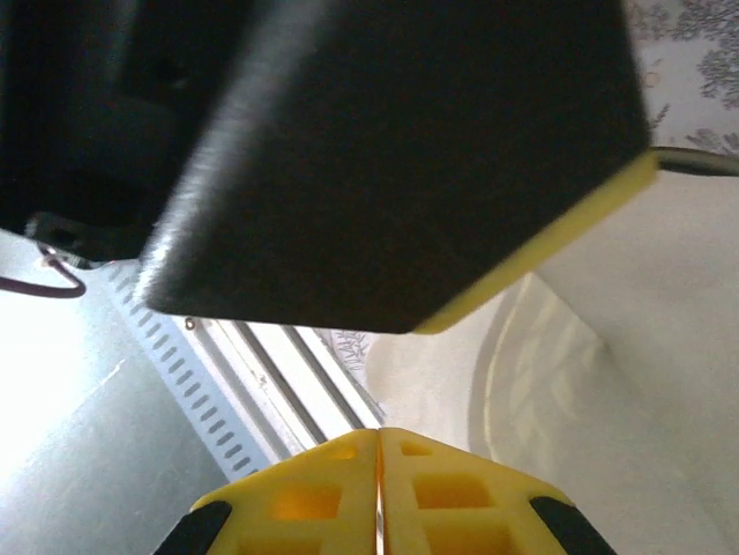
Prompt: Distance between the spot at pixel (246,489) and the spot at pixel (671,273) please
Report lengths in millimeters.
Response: Roughly 247 mm.

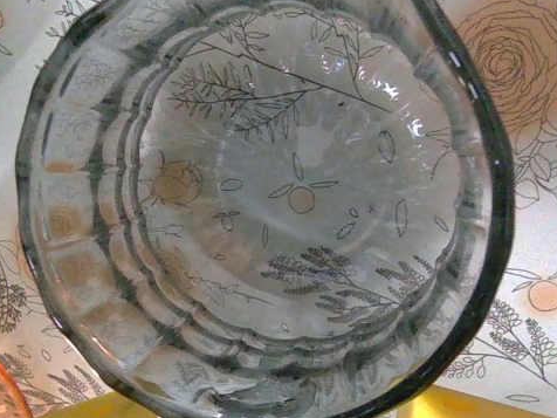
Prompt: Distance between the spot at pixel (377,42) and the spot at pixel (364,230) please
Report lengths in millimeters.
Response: Roughly 62 mm.

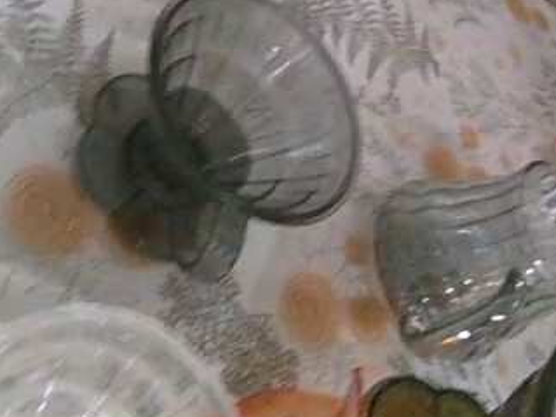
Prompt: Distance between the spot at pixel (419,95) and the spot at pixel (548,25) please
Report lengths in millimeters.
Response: Roughly 275 mm.

